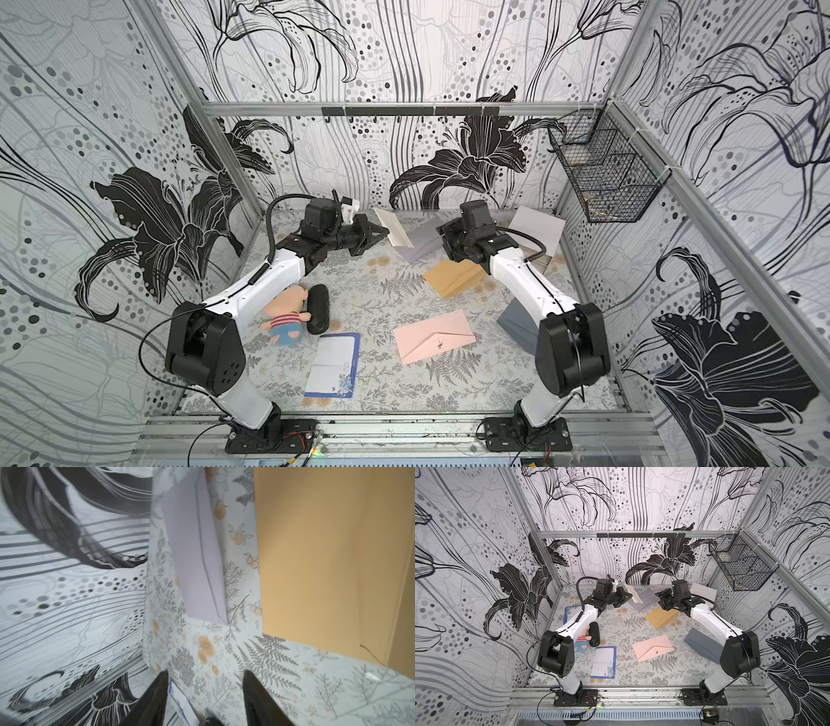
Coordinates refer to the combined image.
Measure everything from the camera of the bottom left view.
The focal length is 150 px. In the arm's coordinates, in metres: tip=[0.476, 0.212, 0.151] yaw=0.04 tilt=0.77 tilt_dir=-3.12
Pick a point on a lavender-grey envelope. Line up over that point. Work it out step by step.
Lavender-grey envelope: pixel (197, 556)
Spot straight below the gripper: (279, 606)
Gap right in the image: about -0.141 m
Gap up in the image: about 0.037 m
Image right, in the arm's axes = (cos(yaw), sin(yaw)) = (cos(0.04), sin(0.04)) = (0.999, 0.040)
Image up, in the arm's axes = (-sin(yaw), cos(yaw)) = (-0.040, 0.999)
Move = gap right * image right + gap up * image up = -0.141 * (0.999, 0.040) + 0.037 * (-0.040, 0.999) = (-0.142, 0.031) m
New position = tip + move = (0.476, 0.212) + (-0.142, 0.031) = (0.334, 0.243) m
Distance to move = sqrt((-0.142)^2 + 0.031^2) = 0.145 m
Already lined up (within 0.02 m)? 0.145 >= 0.02, so no
